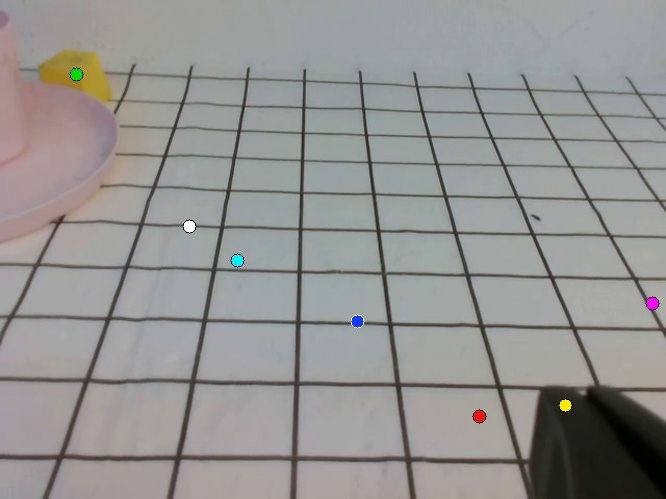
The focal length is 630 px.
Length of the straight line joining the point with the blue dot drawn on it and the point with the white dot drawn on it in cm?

12.1 centimeters.

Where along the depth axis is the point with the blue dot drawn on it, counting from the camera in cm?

33.1 centimeters.

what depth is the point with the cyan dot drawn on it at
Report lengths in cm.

35.9 centimeters.

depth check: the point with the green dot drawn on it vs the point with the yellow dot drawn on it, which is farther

The point with the green dot drawn on it.

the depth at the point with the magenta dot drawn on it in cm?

35.6 centimeters.

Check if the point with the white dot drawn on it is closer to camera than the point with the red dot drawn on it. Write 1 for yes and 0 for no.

0

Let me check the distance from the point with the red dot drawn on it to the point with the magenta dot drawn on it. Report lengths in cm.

13.7 centimeters.

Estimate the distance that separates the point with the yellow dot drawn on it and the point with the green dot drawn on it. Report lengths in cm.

43.4 centimeters.

